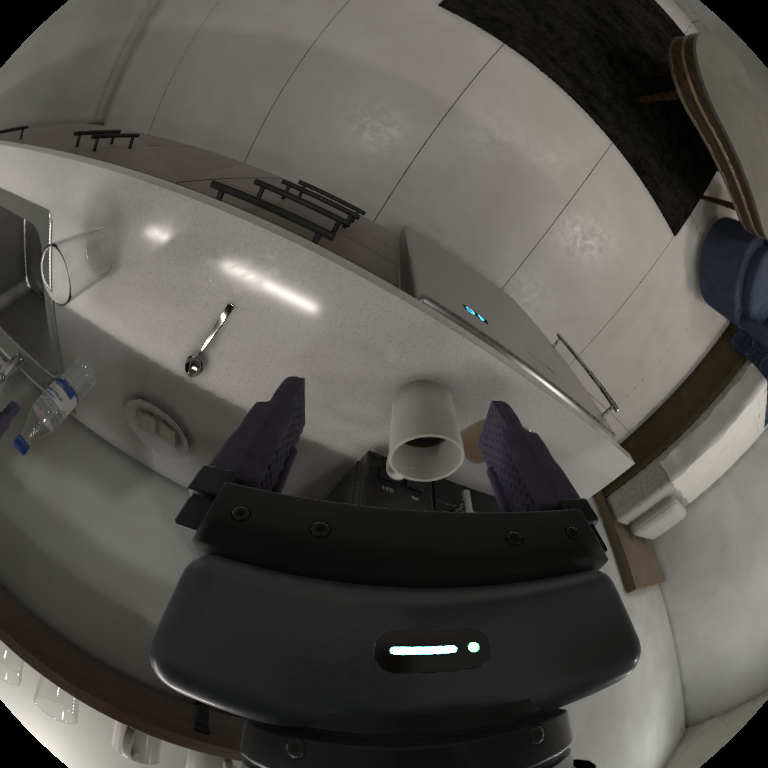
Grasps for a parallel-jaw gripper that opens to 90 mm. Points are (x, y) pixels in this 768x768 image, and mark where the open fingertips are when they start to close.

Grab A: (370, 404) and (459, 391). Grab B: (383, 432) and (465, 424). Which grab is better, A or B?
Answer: B

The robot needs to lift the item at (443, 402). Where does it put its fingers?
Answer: [[385, 442], [465, 435]]

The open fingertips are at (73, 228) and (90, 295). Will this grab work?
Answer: Yes

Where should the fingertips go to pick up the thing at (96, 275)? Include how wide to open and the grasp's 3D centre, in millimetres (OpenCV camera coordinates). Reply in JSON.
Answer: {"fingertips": [[73, 227], [92, 289]], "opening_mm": 84, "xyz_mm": [-351, -145, 198]}

